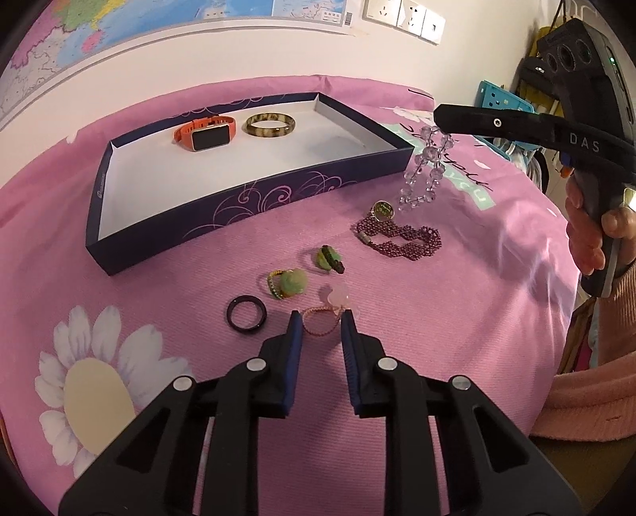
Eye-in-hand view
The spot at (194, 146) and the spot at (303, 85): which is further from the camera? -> the spot at (303, 85)
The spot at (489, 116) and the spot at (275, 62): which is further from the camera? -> the spot at (275, 62)
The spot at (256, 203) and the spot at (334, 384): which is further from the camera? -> the spot at (256, 203)
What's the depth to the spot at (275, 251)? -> 15.8 centimeters
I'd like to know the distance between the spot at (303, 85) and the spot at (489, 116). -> 35.0 centimeters
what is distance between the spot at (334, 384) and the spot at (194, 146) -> 24.8 centimeters
